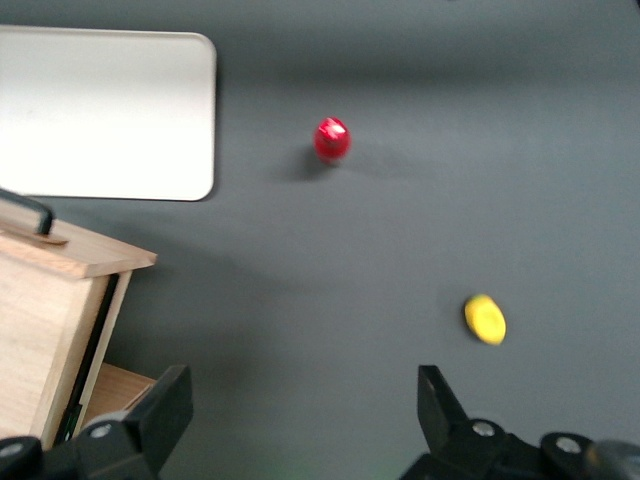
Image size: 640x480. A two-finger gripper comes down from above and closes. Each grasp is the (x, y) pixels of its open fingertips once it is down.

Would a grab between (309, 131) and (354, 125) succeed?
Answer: Yes

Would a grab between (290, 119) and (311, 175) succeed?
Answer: No

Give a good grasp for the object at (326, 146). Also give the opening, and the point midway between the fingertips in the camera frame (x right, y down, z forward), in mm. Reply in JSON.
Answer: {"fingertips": [[305, 149], [361, 121]], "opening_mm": 79, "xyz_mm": [11, -135, 494]}

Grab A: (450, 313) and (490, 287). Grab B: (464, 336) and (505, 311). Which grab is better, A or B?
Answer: B

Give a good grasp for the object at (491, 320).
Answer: [[467, 338], [497, 295]]

